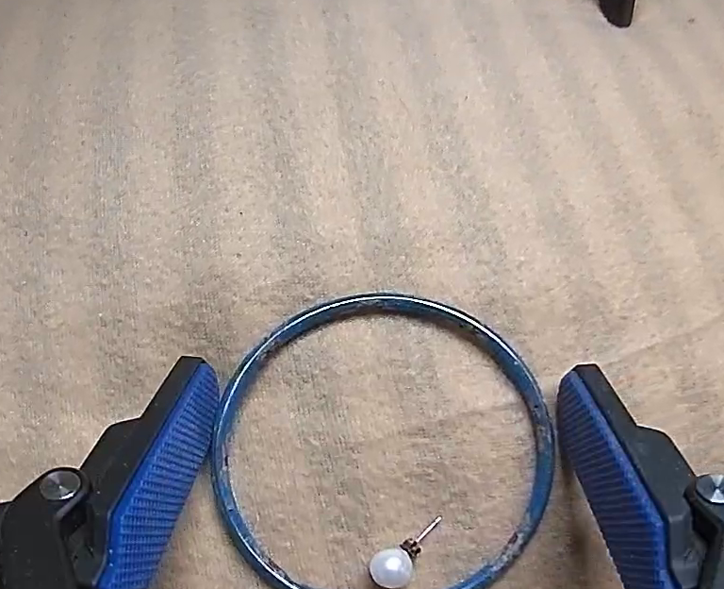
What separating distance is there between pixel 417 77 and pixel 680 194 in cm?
8.0

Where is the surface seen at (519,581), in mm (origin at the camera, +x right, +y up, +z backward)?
(32, -62, -109)

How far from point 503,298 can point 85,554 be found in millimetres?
99

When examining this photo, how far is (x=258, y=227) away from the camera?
0.130 m

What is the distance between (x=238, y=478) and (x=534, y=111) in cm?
11.8

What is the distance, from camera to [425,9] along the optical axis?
6.17 inches

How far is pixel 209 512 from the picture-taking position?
0.110m

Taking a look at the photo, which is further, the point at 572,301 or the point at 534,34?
the point at 534,34

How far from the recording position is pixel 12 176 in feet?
0.424

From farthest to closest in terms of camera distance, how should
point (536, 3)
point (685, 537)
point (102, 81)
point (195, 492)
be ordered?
point (536, 3), point (102, 81), point (195, 492), point (685, 537)

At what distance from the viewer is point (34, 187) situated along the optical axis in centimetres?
12.9

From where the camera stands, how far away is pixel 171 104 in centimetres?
13.9

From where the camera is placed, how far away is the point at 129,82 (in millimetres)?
141

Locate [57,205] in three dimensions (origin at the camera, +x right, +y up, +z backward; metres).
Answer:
(-0.075, 0.020, -0.128)

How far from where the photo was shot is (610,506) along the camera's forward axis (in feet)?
0.287

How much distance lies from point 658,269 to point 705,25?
11.0 centimetres

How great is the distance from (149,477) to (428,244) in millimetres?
79

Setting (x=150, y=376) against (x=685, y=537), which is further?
(x=150, y=376)

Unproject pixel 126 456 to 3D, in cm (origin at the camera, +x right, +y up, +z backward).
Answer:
(-3.7, -2.7, -8.6)

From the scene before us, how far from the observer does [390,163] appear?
5.44 inches

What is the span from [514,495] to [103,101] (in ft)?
0.457

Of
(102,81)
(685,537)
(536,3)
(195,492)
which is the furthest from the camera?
(536,3)
